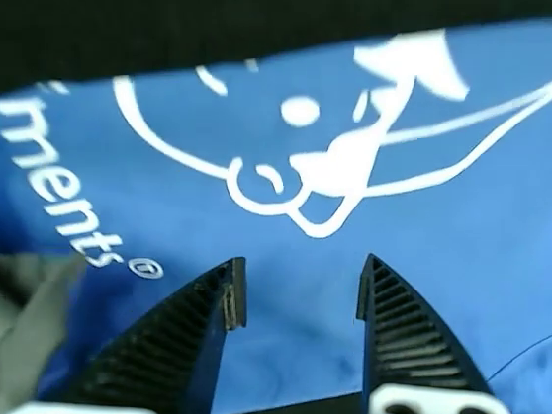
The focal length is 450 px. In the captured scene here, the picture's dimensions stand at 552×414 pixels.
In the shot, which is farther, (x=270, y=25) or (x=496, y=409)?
(x=270, y=25)

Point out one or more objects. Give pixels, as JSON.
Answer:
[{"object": "grey cloth", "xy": [14, 316]}]

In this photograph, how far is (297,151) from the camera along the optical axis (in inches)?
7.11

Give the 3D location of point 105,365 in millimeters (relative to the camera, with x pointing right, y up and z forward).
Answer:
(-34, -31, 89)

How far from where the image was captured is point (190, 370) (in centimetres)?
9.2

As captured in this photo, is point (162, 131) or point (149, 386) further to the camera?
point (162, 131)

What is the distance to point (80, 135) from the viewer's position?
182 millimetres

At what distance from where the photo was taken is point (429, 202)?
184mm

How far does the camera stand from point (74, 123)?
0.590ft

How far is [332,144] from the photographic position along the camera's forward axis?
17.9cm

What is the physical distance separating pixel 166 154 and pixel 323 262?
8.0 centimetres

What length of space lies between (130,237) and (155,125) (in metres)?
0.049

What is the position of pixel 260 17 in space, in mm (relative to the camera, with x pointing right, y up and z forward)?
(-6, 69, 164)

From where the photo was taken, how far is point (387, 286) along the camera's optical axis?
0.113 m

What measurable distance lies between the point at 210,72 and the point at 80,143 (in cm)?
6.0

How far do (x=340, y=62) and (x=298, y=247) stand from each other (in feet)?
0.251

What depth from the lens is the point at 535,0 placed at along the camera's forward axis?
6.21 inches

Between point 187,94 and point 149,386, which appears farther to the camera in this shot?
point 187,94
